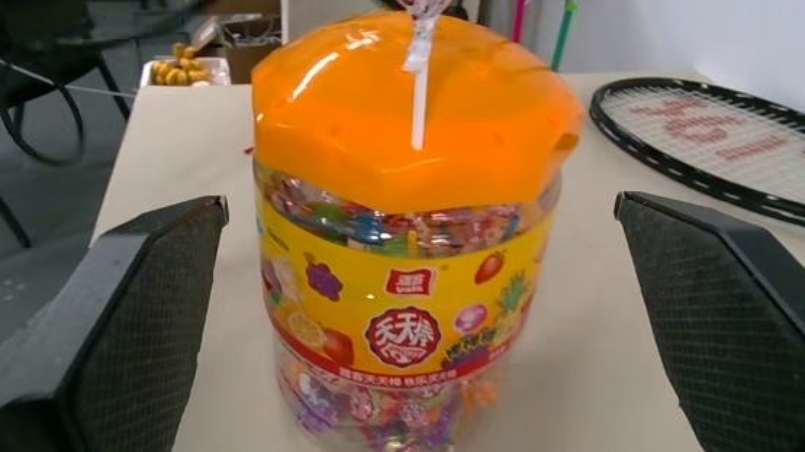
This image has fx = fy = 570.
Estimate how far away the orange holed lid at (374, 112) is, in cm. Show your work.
True span: about 13.6 cm
Endpoints: (254, 112), (582, 112)
Span in pixels = 582 - 254 = 328 px
Depth = focal length * true span / span in pixels = 570 * 13.6 / 328 = 23.6 cm
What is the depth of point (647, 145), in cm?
56.9
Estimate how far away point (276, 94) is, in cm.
22.6
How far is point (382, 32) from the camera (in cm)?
24.6
